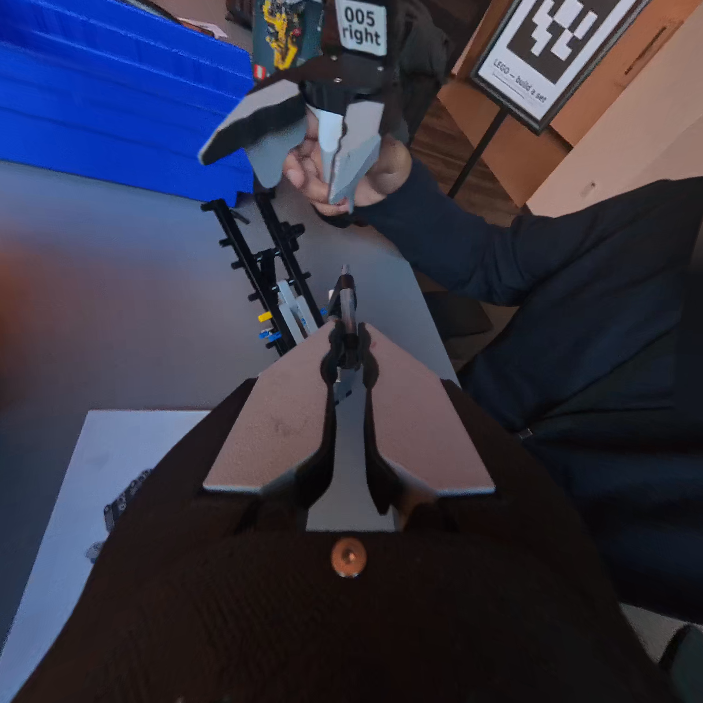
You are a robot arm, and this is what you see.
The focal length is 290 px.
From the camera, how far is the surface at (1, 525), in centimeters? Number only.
16
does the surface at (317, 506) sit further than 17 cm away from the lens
Yes.
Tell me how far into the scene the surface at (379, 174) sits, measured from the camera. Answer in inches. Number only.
11
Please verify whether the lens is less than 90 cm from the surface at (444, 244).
Yes.
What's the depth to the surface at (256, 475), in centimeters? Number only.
7
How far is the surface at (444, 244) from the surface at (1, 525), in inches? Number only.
18
